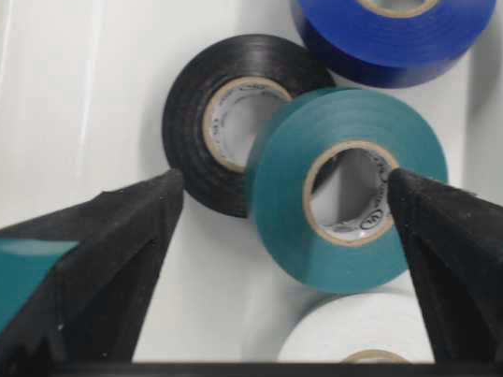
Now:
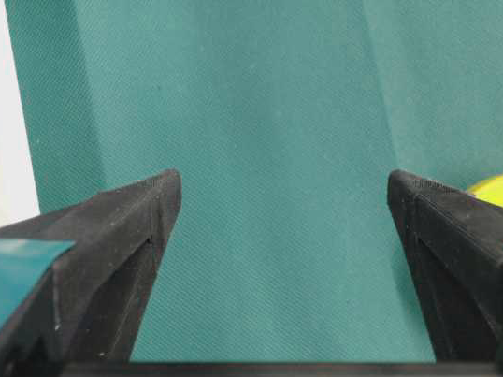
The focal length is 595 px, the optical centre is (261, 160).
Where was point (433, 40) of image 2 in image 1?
out of view
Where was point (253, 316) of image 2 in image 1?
out of view
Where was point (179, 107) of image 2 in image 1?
out of view
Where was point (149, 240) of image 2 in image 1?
on the gripper
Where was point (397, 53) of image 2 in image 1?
out of view
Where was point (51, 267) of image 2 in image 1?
on the gripper
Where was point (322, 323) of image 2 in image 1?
out of view
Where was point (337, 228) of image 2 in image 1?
out of view
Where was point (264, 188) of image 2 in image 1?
out of view
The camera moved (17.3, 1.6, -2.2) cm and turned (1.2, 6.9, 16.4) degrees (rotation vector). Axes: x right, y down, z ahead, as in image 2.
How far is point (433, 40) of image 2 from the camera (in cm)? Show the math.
Same point in image 1: out of view, so can't triangulate
Depth ≈ 24.2 cm
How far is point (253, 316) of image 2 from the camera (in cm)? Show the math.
Same point in image 1: out of view, so can't triangulate
Depth ≈ 23.7 cm
